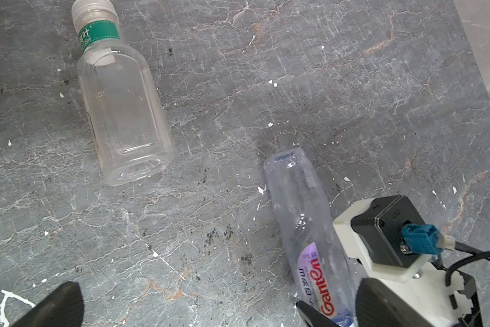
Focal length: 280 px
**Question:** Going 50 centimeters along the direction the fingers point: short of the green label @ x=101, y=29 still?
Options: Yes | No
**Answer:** No

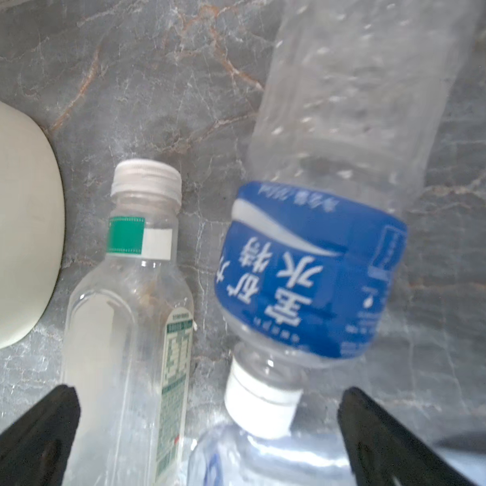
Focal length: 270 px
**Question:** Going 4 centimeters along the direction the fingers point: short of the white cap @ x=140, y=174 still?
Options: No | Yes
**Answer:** Yes

